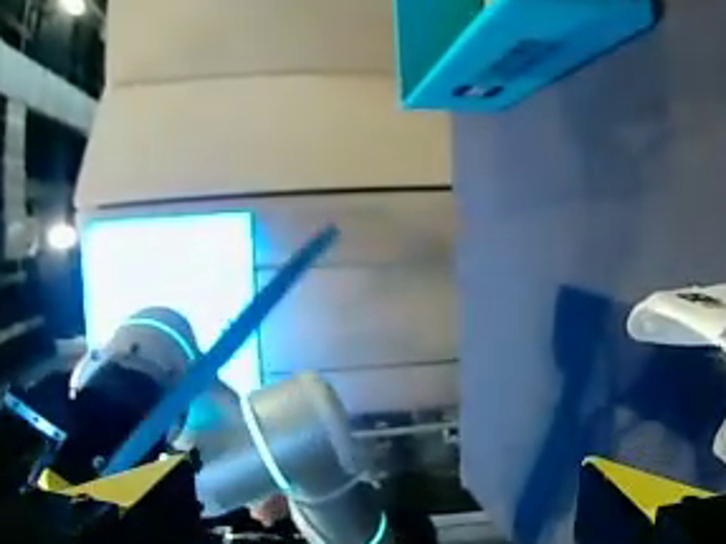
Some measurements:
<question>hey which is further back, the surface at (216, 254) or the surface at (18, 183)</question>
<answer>the surface at (18, 183)</answer>
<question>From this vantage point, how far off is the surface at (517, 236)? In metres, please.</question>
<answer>approximately 0.69 metres</answer>
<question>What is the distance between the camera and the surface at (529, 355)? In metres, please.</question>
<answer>approximately 0.68 metres</answer>
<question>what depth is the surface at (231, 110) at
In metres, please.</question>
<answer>approximately 2.06 metres</answer>
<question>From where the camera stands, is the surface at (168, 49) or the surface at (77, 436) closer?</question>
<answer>the surface at (77, 436)</answer>
